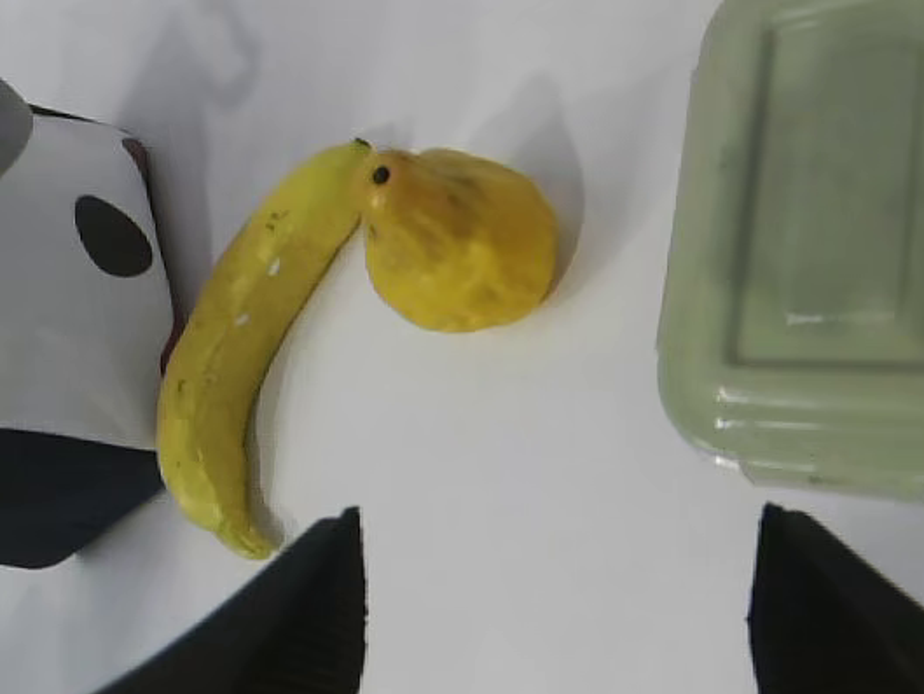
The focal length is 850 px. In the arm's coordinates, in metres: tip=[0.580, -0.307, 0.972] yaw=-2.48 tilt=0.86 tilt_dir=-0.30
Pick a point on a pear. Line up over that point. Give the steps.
Pear: at (460, 236)
Going straight down, the gripper lands at: (847, 581)
Error right in the picture ≈ -0.109 m
Error up in the picture ≈ 0.118 m
Picture right, in the arm's axes = (cos(yaw), sin(yaw)) = (cos(-2.48), sin(-2.48)) = (-0.789, -0.614)
Picture up, in the arm's axes = (-sin(yaw), cos(yaw)) = (0.614, -0.789)
Move = error right * picture right + error up * picture up = -0.109 * (-0.789, -0.614) + 0.118 * (0.614, -0.789) = (0.158, -0.026) m
Target = tip + move = (0.580, -0.307) + (0.158, -0.026) = (0.738, -0.333) m
Distance to move = sqrt(0.158^2 + (-0.026)^2) = 0.160 m
Already lined up (within 0.02 m)? 0.160 >= 0.02, so no
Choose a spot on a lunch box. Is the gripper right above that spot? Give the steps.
Lunch box: at (874, 243)
Going straight down, the gripper lands at: (847, 581)
Error right in the picture ≈ 0.027 m
Error up in the picture ≈ 0.080 m
Picture right, in the arm's axes = (cos(yaw), sin(yaw)) = (cos(-2.48), sin(-2.48)) = (-0.789, -0.614)
Picture up, in the arm's axes = (-sin(yaw), cos(yaw)) = (0.614, -0.789)
Move = error right * picture right + error up * picture up = 0.027 * (-0.789, -0.614) + 0.080 * (0.614, -0.789) = (0.028, -0.080) m
Target = tip + move = (0.580, -0.307) + (0.028, -0.080) = (0.608, -0.387) m
Distance to move = sqrt(0.028^2 + (-0.080)^2) = 0.085 m
Lined up (within 0.02 m)? 0.085 >= 0.02, so no
